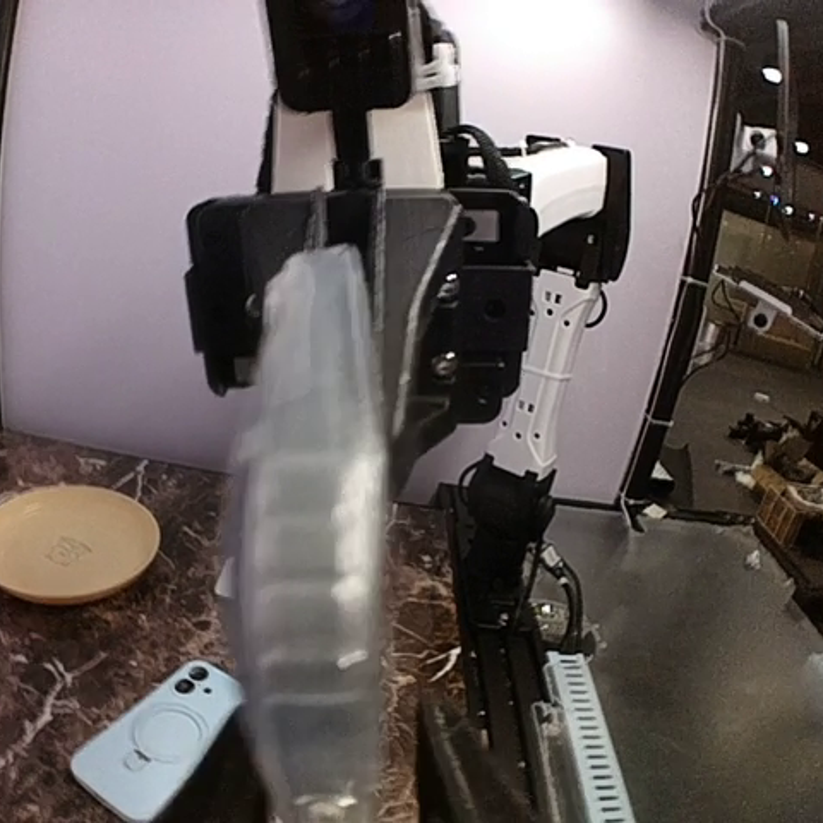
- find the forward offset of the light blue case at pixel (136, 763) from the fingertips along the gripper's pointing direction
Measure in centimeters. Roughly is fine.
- That'd be 15 cm.
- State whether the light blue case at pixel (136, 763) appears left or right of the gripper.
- Should be left.
